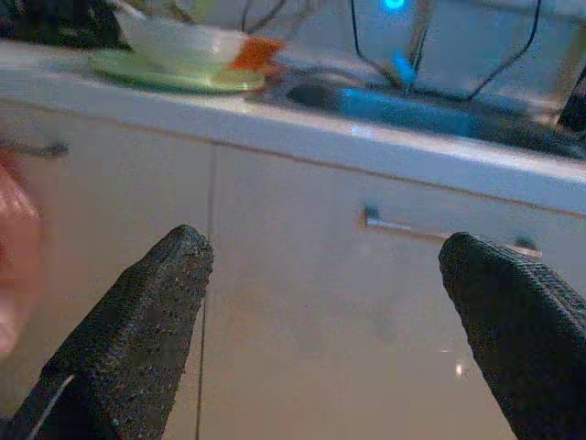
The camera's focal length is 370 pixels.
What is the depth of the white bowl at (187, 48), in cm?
41.7
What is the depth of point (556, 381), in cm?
6.0
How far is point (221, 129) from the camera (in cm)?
39.1
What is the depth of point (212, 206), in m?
0.439
